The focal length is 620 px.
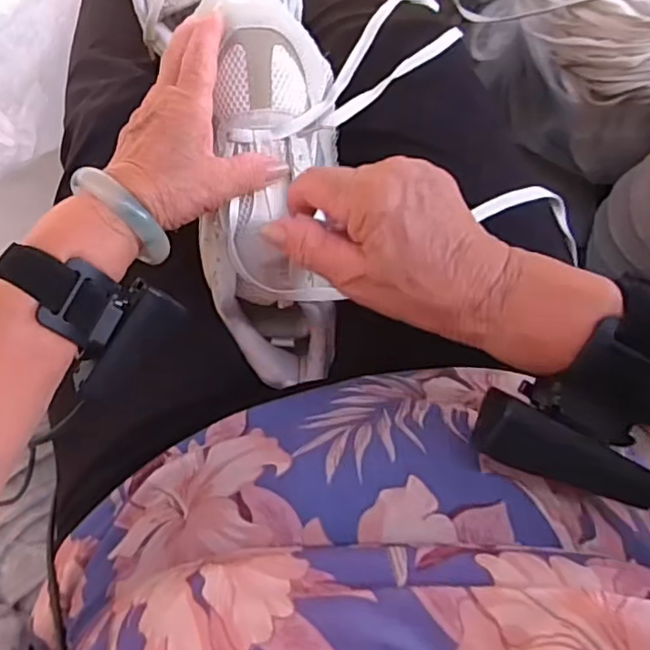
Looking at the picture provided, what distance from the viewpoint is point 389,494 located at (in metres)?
0.300

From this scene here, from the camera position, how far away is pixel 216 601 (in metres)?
0.229

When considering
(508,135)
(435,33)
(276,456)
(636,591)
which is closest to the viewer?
(636,591)

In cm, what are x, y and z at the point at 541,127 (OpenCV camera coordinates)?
(22.8, -21.7, 68.7)

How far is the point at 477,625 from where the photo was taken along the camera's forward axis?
22.1 centimetres

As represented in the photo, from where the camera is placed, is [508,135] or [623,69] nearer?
[623,69]

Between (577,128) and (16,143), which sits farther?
(577,128)

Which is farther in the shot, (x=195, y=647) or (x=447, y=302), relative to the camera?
(x=447, y=302)

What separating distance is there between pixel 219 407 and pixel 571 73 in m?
0.454

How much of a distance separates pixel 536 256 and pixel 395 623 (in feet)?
0.540

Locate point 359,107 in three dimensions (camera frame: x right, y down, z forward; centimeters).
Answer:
(2.0, -13.7, 37.8)

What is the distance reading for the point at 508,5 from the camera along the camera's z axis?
0.585 metres

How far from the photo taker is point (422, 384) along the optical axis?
36.8cm

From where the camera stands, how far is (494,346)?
28.8 centimetres

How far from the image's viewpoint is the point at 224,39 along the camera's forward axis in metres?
0.349

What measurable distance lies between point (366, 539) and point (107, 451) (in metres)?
0.168

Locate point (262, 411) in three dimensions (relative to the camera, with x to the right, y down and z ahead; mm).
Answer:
(-39, 48, 368)

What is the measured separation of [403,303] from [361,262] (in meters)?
0.026

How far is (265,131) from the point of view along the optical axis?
14.34 inches

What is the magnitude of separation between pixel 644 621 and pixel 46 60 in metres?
0.641

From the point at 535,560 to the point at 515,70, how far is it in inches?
21.74

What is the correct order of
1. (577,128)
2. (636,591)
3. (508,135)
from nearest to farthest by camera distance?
(636,591), (577,128), (508,135)

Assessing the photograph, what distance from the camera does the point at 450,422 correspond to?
0.345 metres
